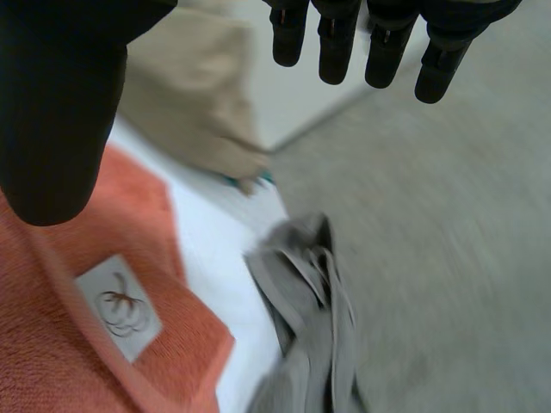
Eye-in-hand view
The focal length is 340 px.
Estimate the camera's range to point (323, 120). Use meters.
About 0.876 m.
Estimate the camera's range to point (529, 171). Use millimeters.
About 589 mm.
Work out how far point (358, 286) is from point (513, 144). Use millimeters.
About 389 mm.
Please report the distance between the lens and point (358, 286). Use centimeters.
About 65.0 cm.
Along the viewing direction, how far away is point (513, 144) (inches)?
About 24.4 in.
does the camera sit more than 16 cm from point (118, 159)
Yep.
